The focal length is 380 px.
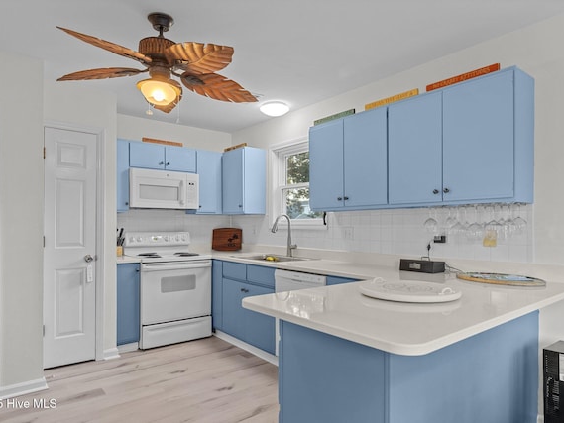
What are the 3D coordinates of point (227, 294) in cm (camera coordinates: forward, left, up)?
(382, 55, -84)

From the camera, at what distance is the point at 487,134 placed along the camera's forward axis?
2.19m

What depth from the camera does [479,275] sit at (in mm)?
2238

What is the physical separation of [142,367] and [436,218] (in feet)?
8.76

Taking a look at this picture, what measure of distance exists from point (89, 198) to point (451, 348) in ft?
10.1

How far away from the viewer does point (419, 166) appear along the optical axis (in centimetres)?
253

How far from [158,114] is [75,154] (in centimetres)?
112

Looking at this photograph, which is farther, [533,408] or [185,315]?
[185,315]

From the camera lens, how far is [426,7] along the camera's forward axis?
2.11 m

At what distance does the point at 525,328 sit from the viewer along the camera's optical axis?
208cm

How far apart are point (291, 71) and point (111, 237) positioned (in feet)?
7.11

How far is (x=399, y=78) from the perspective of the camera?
3.01m

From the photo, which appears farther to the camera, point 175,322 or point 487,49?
point 175,322

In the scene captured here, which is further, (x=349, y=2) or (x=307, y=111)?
(x=307, y=111)

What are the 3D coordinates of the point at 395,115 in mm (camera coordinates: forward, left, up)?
(2678, -806, 680)

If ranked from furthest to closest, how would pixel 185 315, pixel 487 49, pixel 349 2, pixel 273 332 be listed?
pixel 185 315
pixel 273 332
pixel 487 49
pixel 349 2

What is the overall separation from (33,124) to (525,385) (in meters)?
3.65

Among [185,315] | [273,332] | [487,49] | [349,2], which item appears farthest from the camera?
[185,315]

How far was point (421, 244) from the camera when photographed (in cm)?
284

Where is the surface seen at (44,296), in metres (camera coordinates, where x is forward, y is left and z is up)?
(3.14, 1.97, -0.70)

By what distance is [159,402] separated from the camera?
2585 millimetres

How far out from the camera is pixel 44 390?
2780 millimetres

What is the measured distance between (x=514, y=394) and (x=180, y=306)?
9.49 feet
